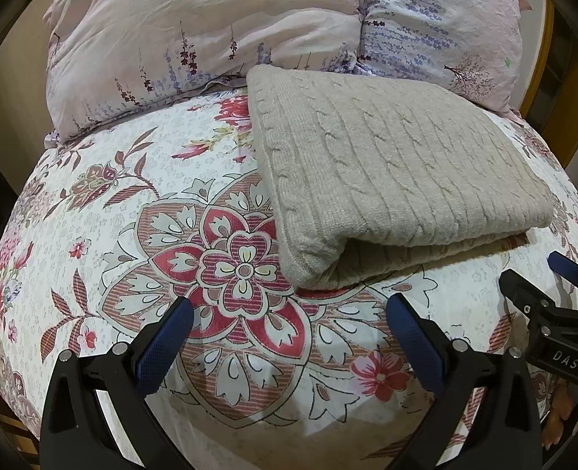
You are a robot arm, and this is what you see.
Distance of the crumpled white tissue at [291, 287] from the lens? No crumpled white tissue in view
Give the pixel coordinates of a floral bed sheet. [103, 213]
